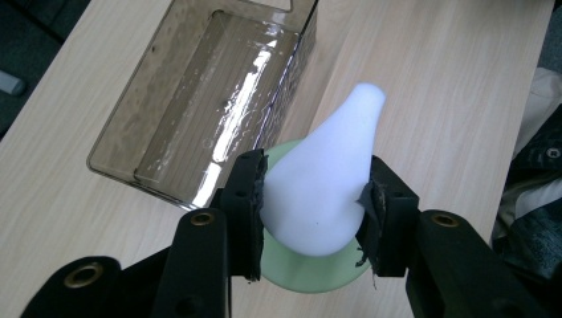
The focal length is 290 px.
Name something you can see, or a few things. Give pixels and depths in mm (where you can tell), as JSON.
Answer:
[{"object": "bin", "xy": [199, 105], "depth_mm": 367}, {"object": "green plate", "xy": [305, 272]}]

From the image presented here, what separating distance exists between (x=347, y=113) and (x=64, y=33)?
1.512 metres

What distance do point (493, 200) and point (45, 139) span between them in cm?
55.4

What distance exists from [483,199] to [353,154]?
0.293 m

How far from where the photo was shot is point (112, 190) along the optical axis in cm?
35.5

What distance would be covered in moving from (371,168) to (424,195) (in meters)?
0.254

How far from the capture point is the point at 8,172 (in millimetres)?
374

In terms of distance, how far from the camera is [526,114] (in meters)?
0.366

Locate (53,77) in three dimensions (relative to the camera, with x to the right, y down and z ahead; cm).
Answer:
(-32.0, -11.5, 40.2)

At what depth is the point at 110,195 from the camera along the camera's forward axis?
13.89 inches

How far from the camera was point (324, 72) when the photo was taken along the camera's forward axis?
36.2cm

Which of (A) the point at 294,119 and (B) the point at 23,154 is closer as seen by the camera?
(A) the point at 294,119

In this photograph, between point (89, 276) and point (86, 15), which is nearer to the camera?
point (89, 276)

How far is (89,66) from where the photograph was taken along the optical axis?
15.76 inches

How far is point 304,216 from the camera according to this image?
95 mm

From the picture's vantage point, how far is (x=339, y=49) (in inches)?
14.46

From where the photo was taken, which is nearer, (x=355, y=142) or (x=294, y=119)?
(x=355, y=142)

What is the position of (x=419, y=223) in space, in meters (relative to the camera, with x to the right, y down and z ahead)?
(0.034, 0.016, 0.071)
